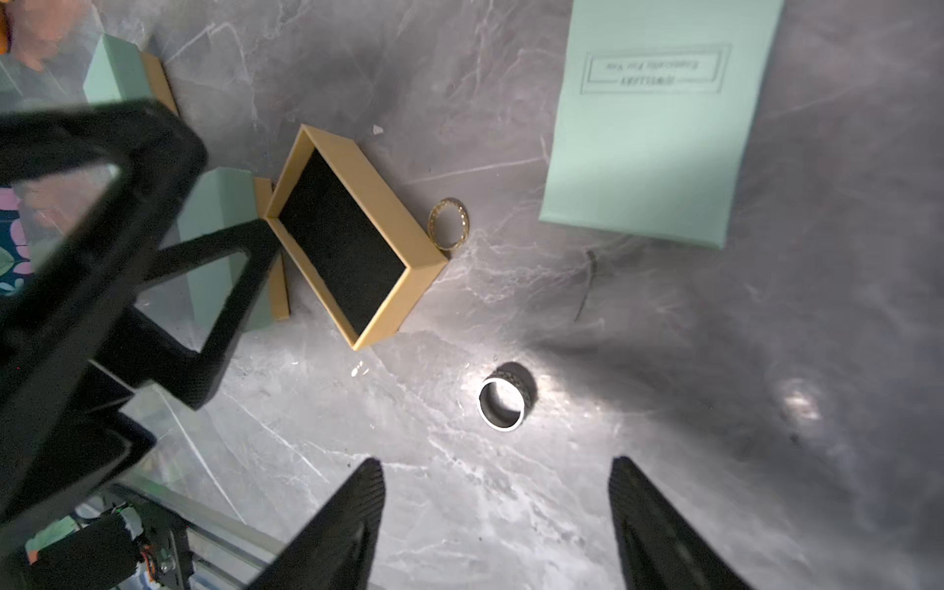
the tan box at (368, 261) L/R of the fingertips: Left.
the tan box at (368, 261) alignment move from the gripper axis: Left 0.050 metres / up 0.036 metres.
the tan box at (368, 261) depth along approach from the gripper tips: 0.065 metres.
